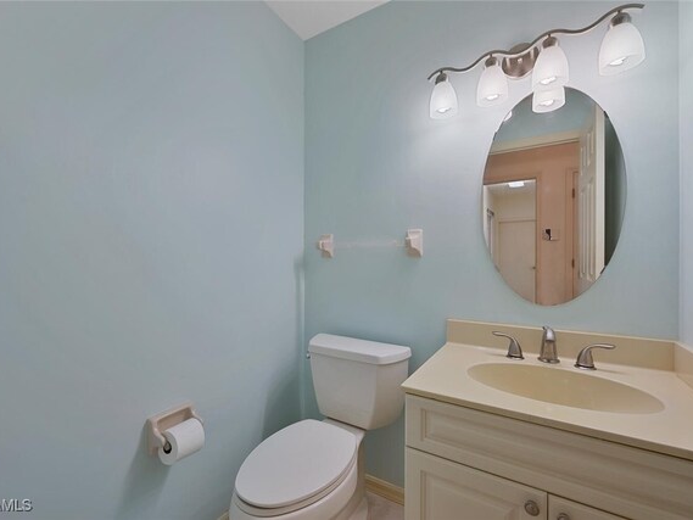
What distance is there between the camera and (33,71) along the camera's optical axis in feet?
2.65

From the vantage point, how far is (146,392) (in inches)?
41.8

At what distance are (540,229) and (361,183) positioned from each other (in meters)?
0.84

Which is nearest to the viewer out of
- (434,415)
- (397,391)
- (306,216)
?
(434,415)

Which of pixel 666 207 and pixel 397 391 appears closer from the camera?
pixel 666 207

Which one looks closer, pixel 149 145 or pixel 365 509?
pixel 149 145

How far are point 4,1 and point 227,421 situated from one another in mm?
1533

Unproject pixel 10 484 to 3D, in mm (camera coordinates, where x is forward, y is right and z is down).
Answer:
(771, -871, 580)

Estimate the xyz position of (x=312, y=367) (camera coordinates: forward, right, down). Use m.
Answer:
(1.50, -0.17, 0.52)

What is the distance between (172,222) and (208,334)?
480 mm

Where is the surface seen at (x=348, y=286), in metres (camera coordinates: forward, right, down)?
(1.67, 0.01, 0.15)

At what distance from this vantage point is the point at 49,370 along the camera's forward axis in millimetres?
838

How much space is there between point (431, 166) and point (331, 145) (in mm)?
593

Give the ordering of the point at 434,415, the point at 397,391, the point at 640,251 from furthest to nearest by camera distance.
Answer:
the point at 397,391 > the point at 640,251 > the point at 434,415

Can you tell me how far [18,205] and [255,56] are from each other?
119 cm

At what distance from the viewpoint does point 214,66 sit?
130 cm

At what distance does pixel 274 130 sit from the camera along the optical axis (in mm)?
1616

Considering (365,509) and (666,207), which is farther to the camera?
(365,509)

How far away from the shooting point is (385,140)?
60.9 inches

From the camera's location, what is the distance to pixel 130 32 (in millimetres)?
1017

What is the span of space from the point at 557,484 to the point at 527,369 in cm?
41

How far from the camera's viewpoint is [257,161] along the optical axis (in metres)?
1.52

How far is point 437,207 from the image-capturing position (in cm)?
142
